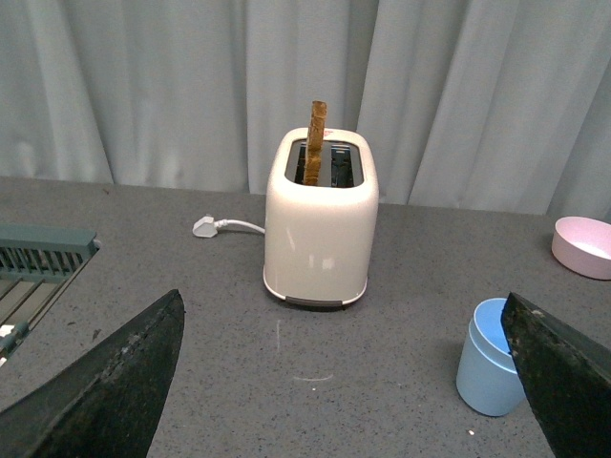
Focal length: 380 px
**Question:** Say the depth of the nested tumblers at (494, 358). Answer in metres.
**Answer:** 0.343 metres, roughly.

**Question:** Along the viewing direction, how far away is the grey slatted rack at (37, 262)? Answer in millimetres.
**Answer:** Estimated at 608 millimetres.

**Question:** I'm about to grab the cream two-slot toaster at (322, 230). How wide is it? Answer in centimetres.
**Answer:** 12.5 centimetres wide.

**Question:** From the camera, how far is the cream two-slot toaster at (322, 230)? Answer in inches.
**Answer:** About 16.6 inches.

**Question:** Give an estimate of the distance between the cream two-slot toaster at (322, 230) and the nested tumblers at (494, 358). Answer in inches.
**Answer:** About 8.2 inches, straight-line.

